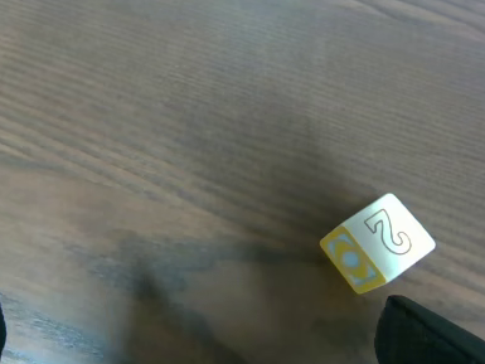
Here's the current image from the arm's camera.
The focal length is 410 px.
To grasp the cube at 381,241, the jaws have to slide right.
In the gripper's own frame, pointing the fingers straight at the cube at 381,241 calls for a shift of 8.2cm right and 2.9cm down.
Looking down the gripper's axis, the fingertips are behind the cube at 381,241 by 7.0cm.
